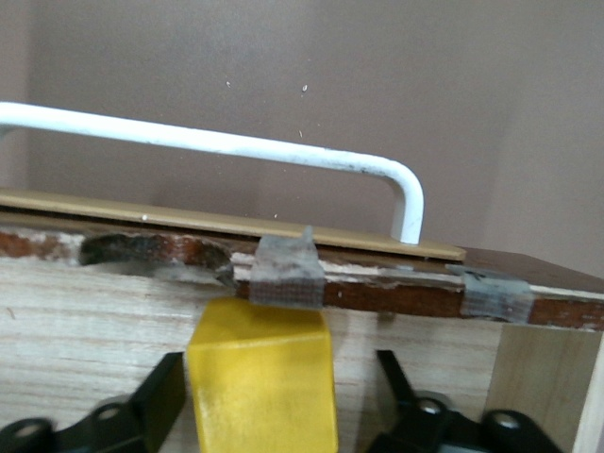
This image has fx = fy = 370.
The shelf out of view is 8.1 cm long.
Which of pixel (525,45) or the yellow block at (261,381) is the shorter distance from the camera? The yellow block at (261,381).
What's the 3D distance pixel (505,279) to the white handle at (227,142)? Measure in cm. About 9.8 centimeters.
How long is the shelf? 8.1 cm
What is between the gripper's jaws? a yellow block
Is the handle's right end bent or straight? bent
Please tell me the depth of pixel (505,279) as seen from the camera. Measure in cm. About 10.7 centimeters.
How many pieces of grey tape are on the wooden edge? two
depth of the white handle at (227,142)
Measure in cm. About 12.5 centimeters.
